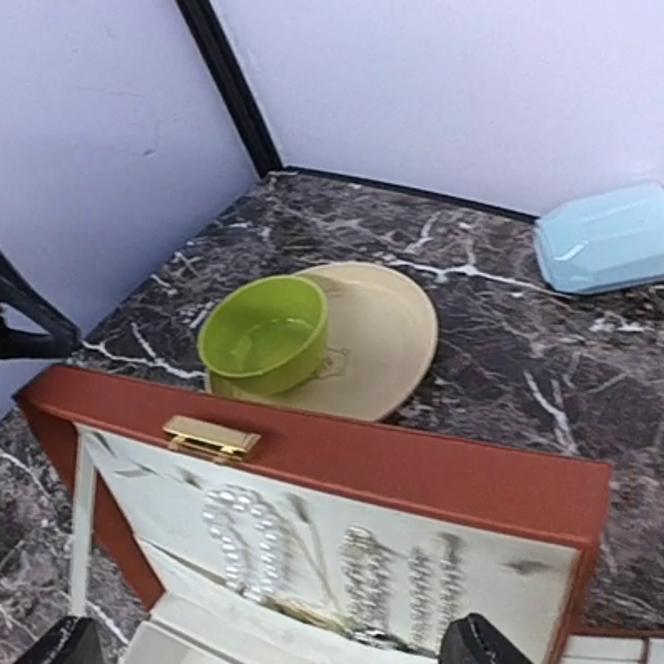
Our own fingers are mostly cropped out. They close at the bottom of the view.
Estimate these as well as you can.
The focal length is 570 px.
<question>tcp to the green bowl near (263, 333) along the approach axis, how far
Measure in mm. Roughly is fine. Answer in JSON.</question>
<answer>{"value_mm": 411}</answer>
<question>From the tips of the fingers, how far forward along the approach axis is the tan plate near (381, 317), in mm? Roughly is fine. Answer in JSON.</question>
<answer>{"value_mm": 393}</answer>
<question>In the photo, does the tan plate near (381, 317) appear to the left of the hand? Answer in JSON.</question>
<answer>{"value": false}</answer>
<question>How far should the hand move laterally to line up with the green bowl near (263, 333), in mm? Roughly is fine. Answer in JSON. Count right as positive.</question>
<answer>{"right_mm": -7}</answer>
